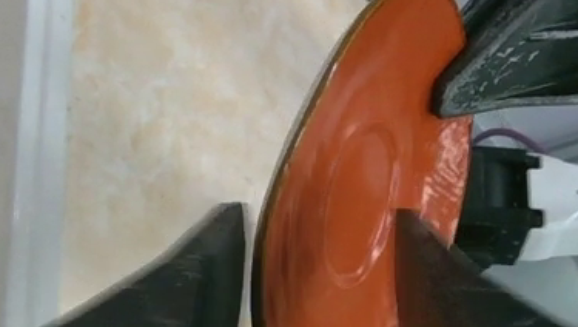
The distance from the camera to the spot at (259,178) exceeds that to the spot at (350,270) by 13.3 inches.
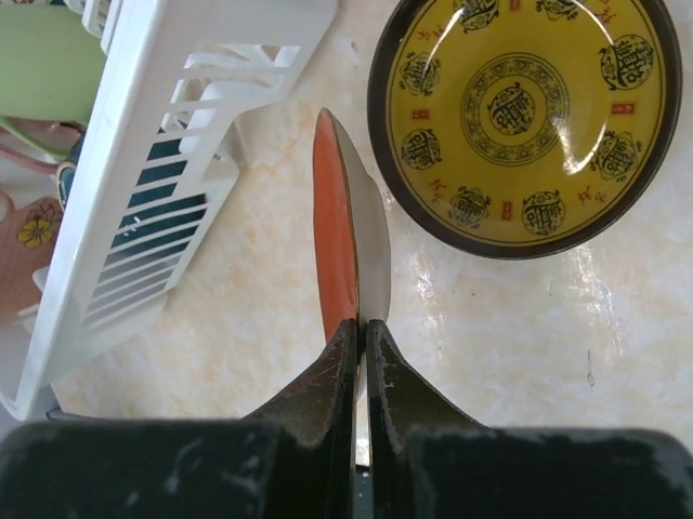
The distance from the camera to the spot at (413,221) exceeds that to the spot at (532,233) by 1.9 inches.
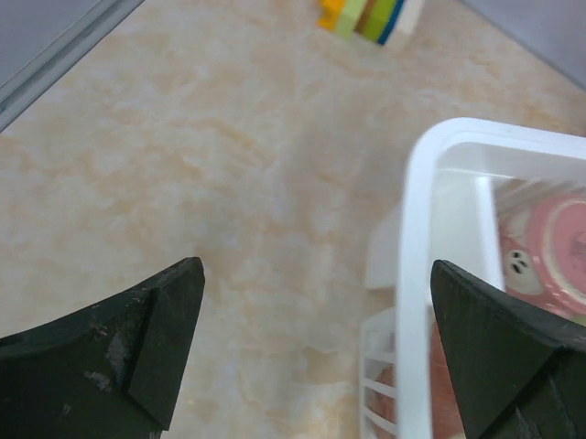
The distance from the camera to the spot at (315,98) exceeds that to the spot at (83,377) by 12.7 inches.
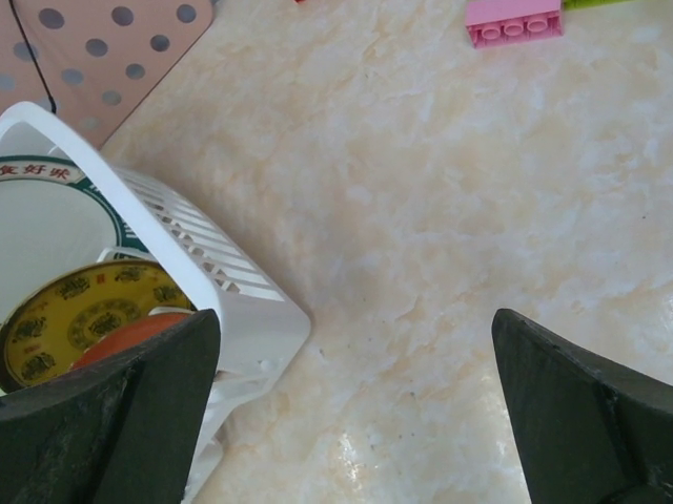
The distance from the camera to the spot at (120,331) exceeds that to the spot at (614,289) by 3.5 inches.
